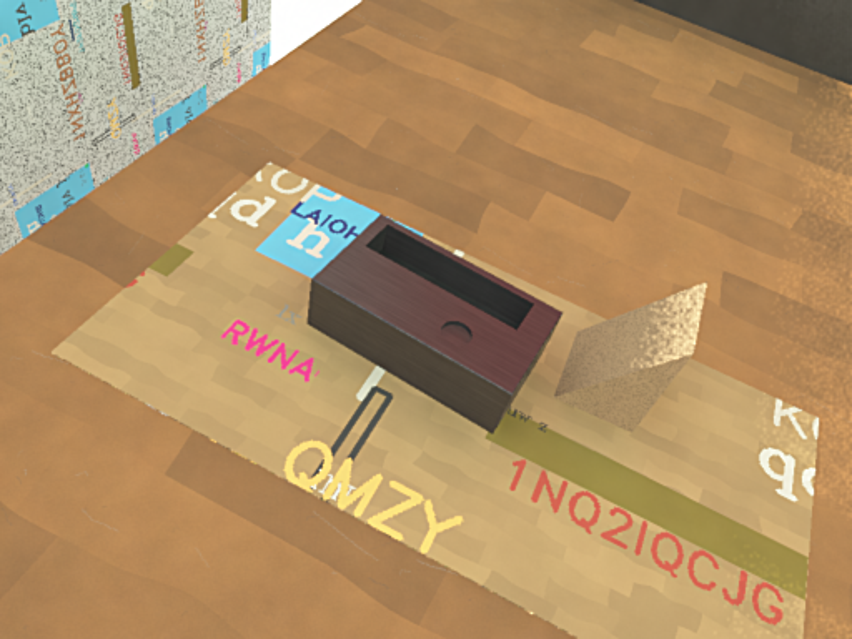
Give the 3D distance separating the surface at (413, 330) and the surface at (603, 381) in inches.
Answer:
4 in
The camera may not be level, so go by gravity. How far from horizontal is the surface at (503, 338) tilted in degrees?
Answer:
0 degrees
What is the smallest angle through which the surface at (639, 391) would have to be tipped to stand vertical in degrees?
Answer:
0 degrees
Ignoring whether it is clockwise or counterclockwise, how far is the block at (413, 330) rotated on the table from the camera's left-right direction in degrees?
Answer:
30 degrees
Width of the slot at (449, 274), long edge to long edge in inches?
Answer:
1 in
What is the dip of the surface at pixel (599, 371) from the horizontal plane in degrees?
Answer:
57 degrees
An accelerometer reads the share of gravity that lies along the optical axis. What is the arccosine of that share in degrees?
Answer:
42 degrees
